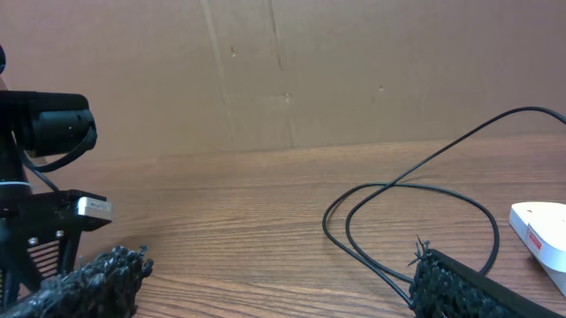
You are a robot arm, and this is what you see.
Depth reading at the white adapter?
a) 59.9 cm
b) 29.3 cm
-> b
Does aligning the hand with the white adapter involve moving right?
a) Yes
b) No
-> a
